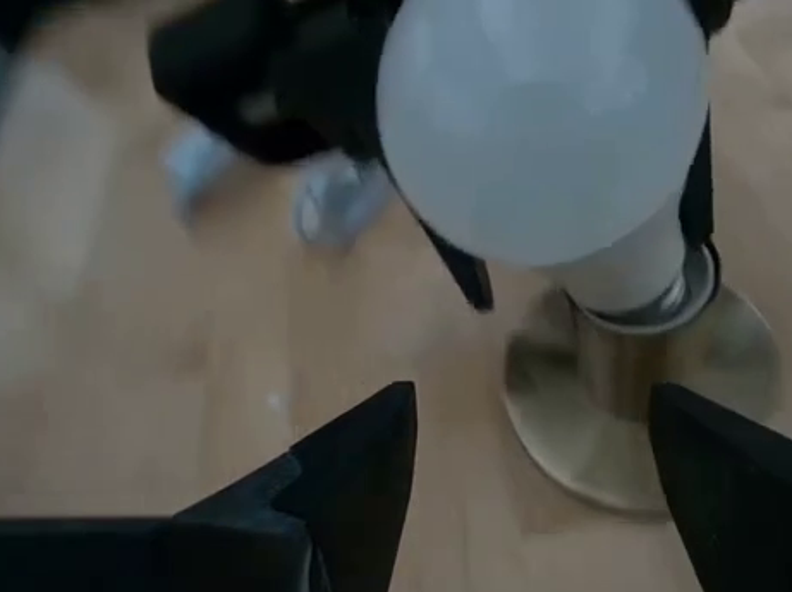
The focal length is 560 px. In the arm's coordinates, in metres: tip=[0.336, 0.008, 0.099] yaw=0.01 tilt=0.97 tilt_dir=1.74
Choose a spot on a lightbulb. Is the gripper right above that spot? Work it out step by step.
Lightbulb: pixel (545, 127)
Where the gripper would land: (572, 525)
Error right in the picture ≈ 0.010 m (measured parallel to the ground, though from here the point appears left of the landing spot)
Error up in the picture ≈ 0.026 m
Picture right, in the arm's axes = (cos(yaw), sin(yaw)) = (cos(0.01), sin(0.01)) = (1.000, 0.010)
Picture up, in the arm's axes = (-sin(yaw), cos(yaw)) = (-0.010, 1.000)
Move = error right * picture right + error up * picture up = 0.010 * (1.000, 0.010) + 0.026 * (-0.010, 1.000) = (0.010, 0.026) m
Target = tip + move = (0.336, 0.008) + (0.010, 0.026) = (0.346, 0.034) m
Distance to move = sqrt(0.010^2 + 0.026^2) = 0.028 m
Lined up (within 0.02 m)? 0.028 >= 0.02, so no
